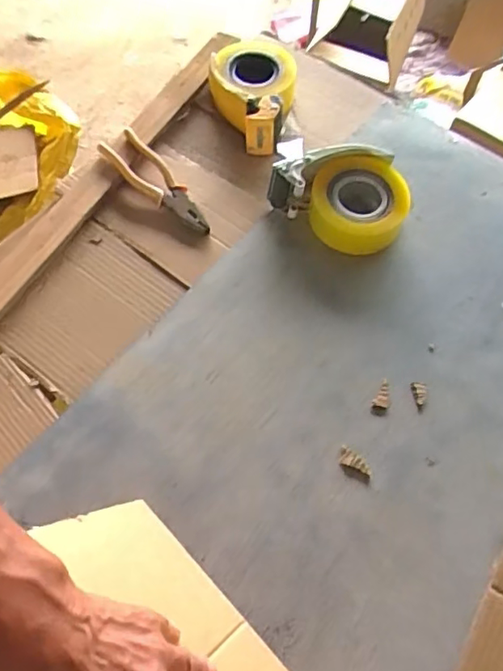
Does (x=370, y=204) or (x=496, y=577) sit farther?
(x=370, y=204)

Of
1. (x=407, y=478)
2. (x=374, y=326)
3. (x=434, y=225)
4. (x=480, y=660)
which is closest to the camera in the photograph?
(x=480, y=660)

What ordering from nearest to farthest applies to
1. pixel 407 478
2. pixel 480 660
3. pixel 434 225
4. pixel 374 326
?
pixel 480 660 < pixel 407 478 < pixel 374 326 < pixel 434 225

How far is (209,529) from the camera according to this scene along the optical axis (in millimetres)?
570

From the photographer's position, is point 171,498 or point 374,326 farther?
point 374,326

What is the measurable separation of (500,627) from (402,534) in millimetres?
118

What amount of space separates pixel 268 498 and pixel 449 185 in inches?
18.85

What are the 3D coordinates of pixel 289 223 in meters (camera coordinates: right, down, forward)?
(0.050, -0.145, 0.739)

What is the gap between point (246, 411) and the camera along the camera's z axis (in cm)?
61.3

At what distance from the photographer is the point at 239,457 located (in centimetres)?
59.5

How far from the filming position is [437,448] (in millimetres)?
609

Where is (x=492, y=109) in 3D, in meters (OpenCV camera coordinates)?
(0.622, -0.584, 1.462)

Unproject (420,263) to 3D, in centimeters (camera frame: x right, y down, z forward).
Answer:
(21.5, -9.1, 71.5)

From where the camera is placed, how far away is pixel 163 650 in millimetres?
367

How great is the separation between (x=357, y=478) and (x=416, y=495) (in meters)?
0.063

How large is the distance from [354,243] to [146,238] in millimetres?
262

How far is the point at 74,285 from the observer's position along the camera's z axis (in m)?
0.717

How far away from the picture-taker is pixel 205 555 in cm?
55.9

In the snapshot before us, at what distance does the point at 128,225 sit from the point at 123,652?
1.732 ft

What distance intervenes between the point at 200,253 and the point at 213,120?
0.734ft

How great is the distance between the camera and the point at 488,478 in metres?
0.590

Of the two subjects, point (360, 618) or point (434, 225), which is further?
point (434, 225)

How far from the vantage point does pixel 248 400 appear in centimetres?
62.1
